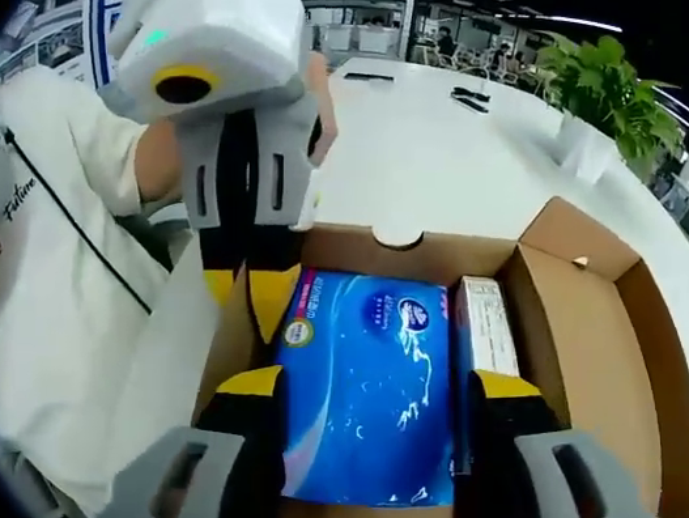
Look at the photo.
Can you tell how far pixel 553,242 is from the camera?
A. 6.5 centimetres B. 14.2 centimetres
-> B
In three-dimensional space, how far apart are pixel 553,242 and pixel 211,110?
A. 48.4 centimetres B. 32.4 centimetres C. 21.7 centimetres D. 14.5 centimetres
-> C
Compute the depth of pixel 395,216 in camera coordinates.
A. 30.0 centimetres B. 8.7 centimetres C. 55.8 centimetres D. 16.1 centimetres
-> A
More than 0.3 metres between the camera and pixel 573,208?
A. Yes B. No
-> B
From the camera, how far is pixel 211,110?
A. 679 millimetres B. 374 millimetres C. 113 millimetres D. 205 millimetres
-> C
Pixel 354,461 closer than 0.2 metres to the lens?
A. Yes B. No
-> A
